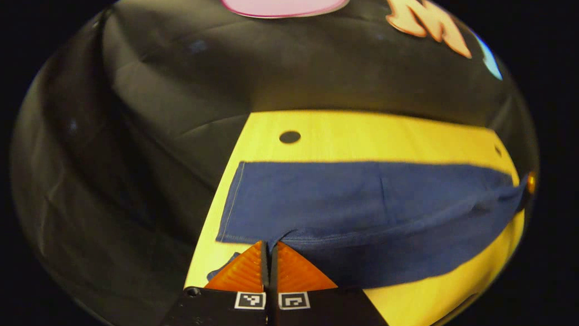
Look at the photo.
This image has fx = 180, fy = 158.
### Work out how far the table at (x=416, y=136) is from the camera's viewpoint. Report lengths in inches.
14.0

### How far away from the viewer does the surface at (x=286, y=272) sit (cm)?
8.6

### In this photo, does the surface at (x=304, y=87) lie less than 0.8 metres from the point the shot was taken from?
yes

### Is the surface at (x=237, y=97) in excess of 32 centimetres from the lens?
yes

